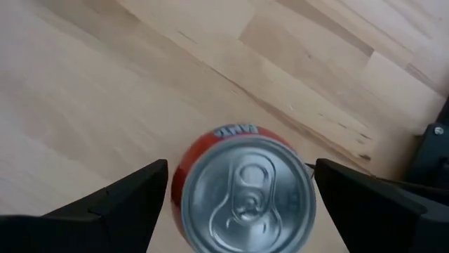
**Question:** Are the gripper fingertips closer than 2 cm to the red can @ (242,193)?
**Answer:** No.

